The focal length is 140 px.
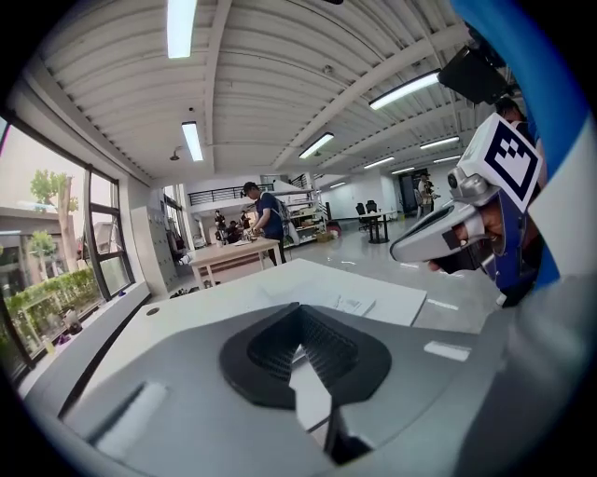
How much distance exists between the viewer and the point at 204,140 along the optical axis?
219.4 centimetres

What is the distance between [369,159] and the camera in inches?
199.47

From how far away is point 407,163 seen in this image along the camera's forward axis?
493.1 centimetres

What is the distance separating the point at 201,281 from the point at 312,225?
3940mm

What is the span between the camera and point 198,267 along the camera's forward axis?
1.235 metres

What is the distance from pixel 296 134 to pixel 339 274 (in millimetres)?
3502

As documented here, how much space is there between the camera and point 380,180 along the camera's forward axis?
16.934ft

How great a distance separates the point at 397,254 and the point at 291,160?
16.454 ft

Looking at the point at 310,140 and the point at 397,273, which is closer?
the point at 397,273

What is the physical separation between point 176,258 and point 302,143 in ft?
15.822

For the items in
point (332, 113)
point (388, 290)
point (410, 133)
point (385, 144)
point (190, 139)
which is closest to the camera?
point (388, 290)

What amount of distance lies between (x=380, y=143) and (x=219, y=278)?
6.064m

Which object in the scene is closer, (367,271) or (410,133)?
(367,271)

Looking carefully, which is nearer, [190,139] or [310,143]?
[190,139]

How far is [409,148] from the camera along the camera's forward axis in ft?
12.982

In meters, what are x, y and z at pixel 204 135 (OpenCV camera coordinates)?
(-1.785, -1.922, 2.058)

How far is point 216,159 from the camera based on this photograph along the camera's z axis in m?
3.191

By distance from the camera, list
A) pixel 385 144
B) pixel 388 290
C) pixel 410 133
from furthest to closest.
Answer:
pixel 385 144
pixel 410 133
pixel 388 290

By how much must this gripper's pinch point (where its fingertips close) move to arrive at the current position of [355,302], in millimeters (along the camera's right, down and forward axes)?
(128, 104, 189)

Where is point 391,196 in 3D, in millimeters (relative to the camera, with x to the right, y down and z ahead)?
(4027, -1714, 5319)

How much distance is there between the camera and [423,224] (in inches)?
5.74

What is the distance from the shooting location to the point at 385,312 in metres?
0.248

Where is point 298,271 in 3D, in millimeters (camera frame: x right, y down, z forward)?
(4, 152, 582)

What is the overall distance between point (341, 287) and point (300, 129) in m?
3.427

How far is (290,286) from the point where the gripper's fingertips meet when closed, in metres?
0.368

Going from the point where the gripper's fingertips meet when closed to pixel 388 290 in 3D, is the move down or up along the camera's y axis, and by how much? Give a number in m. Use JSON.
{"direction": "down", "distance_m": 0.092}

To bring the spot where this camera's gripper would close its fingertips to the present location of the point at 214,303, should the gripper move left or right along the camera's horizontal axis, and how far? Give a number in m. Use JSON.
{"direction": "left", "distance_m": 0.291}
